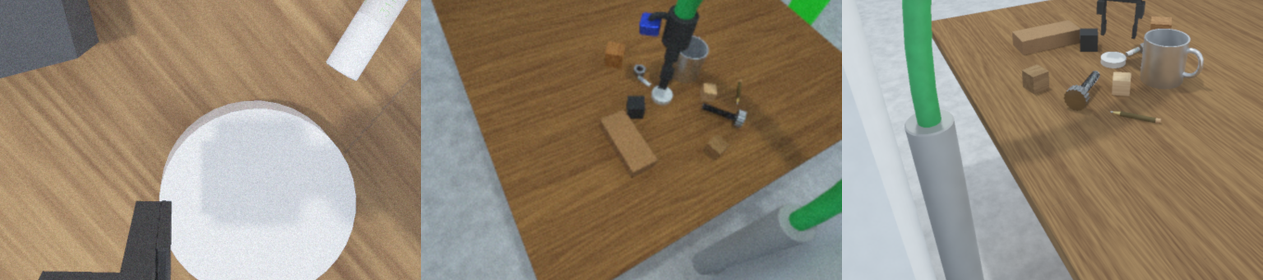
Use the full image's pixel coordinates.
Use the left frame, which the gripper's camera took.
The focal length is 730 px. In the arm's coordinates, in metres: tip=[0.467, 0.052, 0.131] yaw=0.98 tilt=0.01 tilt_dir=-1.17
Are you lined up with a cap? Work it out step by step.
Cap: pixel (258, 199)
Where the gripper would land: (281, 183)
Offset right in the image ≈ -0.007 m
Offset up in the image ≈ -0.004 m
Image right, in the arm's axes = (cos(yaw), sin(yaw)) = (cos(0.98), sin(0.98)) = (0.557, 0.830)
Image up, in the arm's axes = (-sin(yaw), cos(yaw)) = (-0.830, 0.557)
Move = offset right × image right + offset up × image up = -0.007 × (0.557, 0.830) + (-0.004) × (-0.830, 0.557) = (-0.001, -0.008) m
New position = tip + move = (0.467, 0.052) + (-0.001, -0.008) = (0.466, 0.044) m
Distance to move = √((-0.001)² + (-0.008)²) = 0.008 m
Lined up (within 0.02 m)? 0.008 < 0.02, so yes
